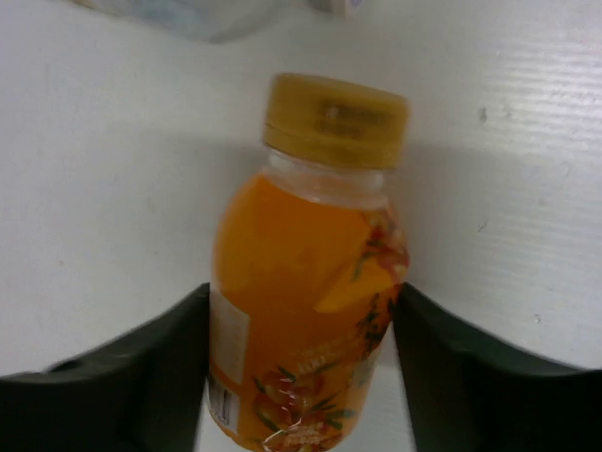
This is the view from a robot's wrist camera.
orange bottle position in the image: (304, 288)
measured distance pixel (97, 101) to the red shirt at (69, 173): not found
